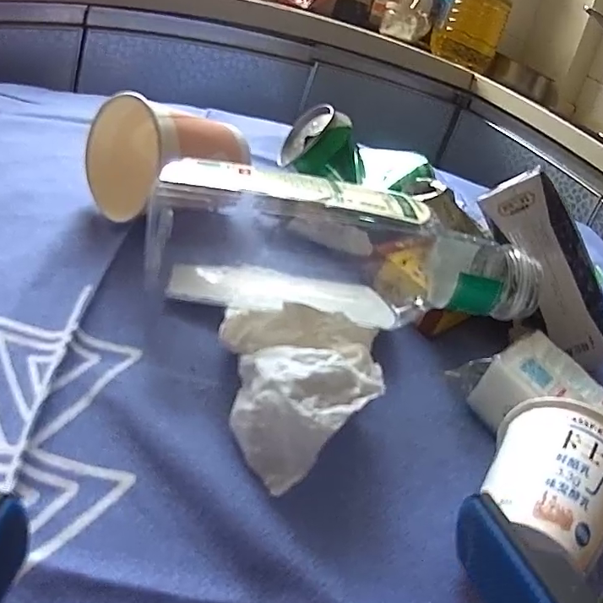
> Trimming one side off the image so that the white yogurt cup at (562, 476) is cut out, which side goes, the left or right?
right
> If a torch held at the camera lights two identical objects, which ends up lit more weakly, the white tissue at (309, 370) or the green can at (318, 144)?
the green can
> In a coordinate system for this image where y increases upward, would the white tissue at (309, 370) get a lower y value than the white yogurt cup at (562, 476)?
no
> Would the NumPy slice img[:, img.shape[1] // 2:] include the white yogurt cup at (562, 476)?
yes
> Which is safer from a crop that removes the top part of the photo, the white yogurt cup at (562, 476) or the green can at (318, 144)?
the white yogurt cup
